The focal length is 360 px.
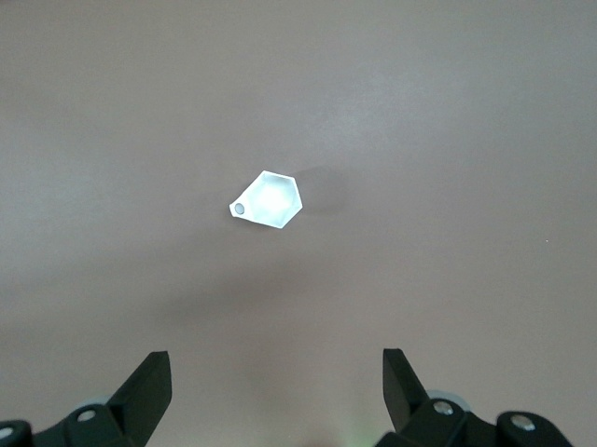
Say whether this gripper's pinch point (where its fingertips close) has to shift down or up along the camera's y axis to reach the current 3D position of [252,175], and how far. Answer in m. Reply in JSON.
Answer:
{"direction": "up", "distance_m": 0.145}

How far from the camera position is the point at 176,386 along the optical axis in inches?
27.22

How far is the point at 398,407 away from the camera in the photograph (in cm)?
13.0

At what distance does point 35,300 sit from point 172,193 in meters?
0.342

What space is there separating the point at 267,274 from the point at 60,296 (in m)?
0.395

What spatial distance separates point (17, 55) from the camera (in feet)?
1.978

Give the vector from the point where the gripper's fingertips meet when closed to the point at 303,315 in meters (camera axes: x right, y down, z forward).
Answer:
(0.016, 0.105, 0.494)

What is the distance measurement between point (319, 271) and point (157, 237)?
11.68 inches

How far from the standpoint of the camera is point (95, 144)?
622 millimetres

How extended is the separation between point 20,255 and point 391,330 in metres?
0.697

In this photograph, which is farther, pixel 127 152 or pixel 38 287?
pixel 38 287

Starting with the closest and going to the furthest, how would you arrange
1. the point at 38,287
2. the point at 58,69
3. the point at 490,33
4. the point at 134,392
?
the point at 134,392 → the point at 490,33 → the point at 58,69 → the point at 38,287

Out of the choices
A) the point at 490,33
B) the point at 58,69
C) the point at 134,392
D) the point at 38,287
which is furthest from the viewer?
the point at 38,287

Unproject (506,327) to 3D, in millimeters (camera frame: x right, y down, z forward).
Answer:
(369, 185, 644)

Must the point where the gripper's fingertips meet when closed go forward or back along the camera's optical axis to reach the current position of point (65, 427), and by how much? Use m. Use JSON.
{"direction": "back", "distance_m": 0.061}

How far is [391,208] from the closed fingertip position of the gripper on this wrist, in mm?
492

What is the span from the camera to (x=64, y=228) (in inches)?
25.55

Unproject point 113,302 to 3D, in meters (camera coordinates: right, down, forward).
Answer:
(-0.349, 0.144, 0.668)

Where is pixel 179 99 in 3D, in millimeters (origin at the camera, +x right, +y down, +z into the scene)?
(-204, -212, 604)

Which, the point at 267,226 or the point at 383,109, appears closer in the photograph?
the point at 383,109

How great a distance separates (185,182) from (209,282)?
0.185 m

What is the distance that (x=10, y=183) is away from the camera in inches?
25.18

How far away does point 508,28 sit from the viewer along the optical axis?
0.563 meters

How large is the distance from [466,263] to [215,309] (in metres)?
0.458

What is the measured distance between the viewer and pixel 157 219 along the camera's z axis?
0.639 metres

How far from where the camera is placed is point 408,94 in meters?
0.586

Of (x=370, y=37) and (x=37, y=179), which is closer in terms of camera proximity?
(x=370, y=37)
